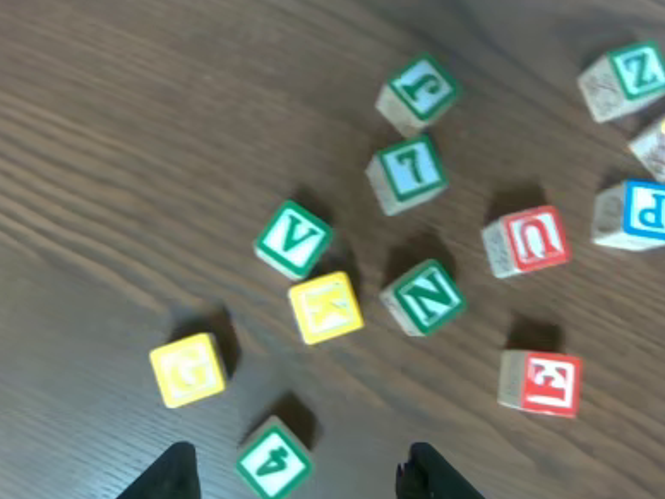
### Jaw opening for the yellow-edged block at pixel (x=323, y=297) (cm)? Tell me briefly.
About 3.1 centimetres across.

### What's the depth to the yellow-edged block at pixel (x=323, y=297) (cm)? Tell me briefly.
It's 28.2 centimetres away.

